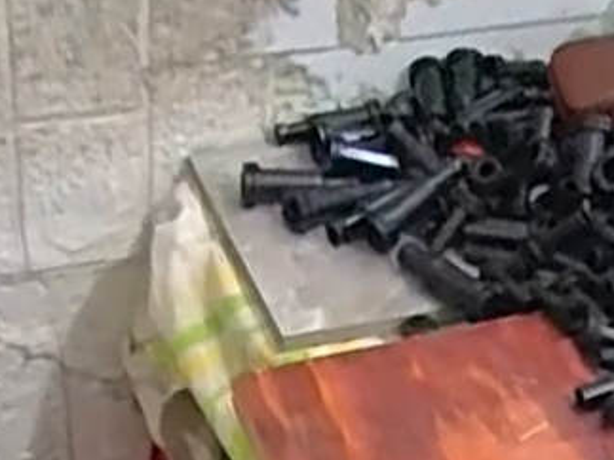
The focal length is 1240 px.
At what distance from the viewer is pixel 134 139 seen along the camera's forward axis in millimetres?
766

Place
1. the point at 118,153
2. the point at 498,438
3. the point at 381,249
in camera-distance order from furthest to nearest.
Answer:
the point at 118,153, the point at 381,249, the point at 498,438

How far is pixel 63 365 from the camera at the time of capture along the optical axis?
2.765 feet

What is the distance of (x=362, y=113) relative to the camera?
79.3 cm

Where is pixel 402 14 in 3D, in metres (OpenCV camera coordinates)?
(0.060, -0.135, 0.772)

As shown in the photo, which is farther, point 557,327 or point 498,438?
point 557,327

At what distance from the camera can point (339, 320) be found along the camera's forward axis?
636mm

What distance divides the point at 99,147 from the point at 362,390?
0.272 m

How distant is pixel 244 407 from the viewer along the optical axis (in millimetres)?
553

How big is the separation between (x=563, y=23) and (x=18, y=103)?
1.175 ft

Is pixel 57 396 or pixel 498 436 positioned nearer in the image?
pixel 498 436

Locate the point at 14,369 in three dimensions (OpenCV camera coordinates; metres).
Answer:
(-0.195, 0.093, 0.830)

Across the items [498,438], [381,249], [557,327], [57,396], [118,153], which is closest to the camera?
[498,438]

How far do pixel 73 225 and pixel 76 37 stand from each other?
5.00 inches

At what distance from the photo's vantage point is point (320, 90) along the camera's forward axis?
78.9 centimetres

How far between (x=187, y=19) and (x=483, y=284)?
9.64 inches

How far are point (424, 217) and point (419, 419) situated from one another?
16.4 cm

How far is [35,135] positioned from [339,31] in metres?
0.196

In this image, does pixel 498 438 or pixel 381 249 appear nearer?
pixel 498 438

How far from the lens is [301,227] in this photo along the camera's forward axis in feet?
2.291

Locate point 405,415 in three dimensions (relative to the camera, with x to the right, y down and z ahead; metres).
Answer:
(0.044, 0.083, 0.553)

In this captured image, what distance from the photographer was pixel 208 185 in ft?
2.396

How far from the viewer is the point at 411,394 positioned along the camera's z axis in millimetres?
564
